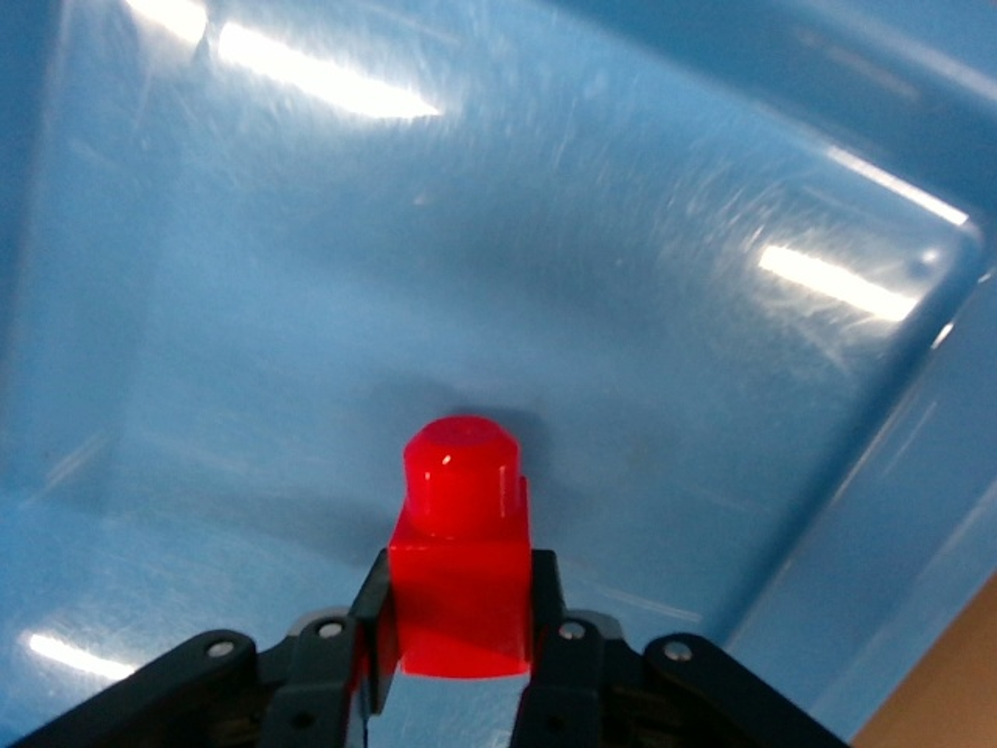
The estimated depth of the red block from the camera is 127 mm.
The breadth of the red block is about 30 mm.
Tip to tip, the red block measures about 59 mm.
